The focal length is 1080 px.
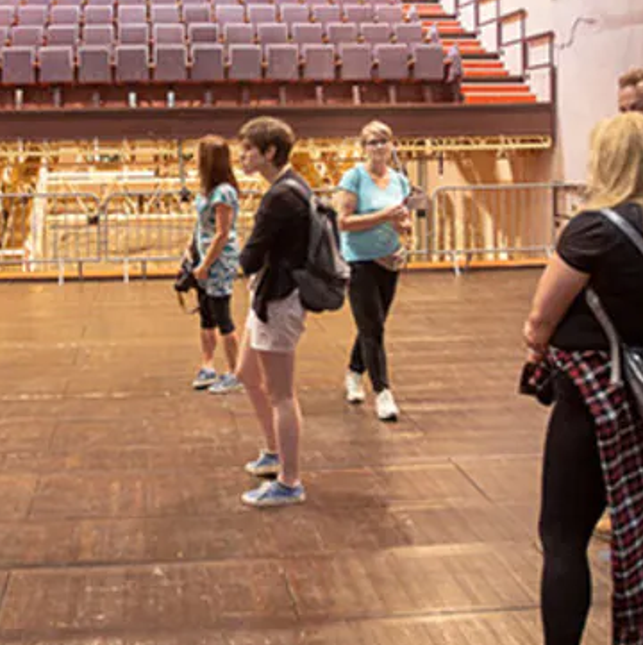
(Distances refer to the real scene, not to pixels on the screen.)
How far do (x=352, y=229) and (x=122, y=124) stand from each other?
7.93 metres

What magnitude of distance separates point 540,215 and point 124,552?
1075cm

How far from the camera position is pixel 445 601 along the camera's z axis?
11.2 feet

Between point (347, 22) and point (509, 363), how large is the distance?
31.6 feet

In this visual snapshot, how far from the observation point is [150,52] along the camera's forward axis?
45.9ft

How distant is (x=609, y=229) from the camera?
7.99 ft

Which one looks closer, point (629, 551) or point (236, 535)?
point (629, 551)

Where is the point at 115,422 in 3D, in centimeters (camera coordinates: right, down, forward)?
(-107, 52, 555)

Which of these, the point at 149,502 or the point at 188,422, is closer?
the point at 149,502

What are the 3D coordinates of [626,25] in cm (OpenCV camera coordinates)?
(307, -301, 1113)

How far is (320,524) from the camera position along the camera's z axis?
4.06 m

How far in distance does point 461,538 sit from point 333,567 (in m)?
0.55

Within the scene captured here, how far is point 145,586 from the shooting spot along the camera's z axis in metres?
3.48

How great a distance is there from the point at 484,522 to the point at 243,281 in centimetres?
711

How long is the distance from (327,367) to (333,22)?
9.61 m

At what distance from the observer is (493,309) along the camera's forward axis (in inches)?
359

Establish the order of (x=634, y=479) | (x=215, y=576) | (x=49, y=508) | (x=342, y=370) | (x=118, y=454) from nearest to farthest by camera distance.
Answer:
(x=634, y=479), (x=215, y=576), (x=49, y=508), (x=118, y=454), (x=342, y=370)

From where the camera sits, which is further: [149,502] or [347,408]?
[347,408]

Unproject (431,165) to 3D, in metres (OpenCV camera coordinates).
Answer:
(1.63, -2.36, 16.30)

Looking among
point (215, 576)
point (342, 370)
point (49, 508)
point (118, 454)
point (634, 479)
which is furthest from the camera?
point (342, 370)

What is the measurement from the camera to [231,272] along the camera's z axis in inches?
235

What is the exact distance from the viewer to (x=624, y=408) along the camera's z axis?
250cm

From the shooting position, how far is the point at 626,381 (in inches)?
97.7
